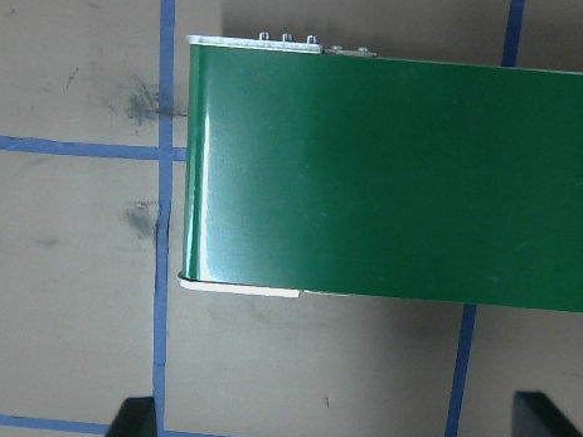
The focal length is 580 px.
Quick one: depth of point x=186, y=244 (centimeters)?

37.6

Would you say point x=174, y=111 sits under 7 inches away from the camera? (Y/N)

N.

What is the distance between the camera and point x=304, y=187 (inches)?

14.3

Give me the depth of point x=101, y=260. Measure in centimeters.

45.6

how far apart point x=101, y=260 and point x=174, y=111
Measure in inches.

5.2

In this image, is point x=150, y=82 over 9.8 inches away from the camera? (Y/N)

Y.

